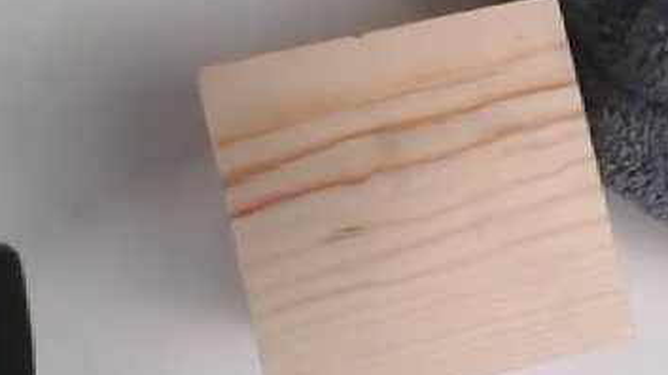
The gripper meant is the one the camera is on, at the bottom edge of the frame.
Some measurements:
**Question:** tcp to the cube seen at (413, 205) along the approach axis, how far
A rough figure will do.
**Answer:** 0.07 metres.

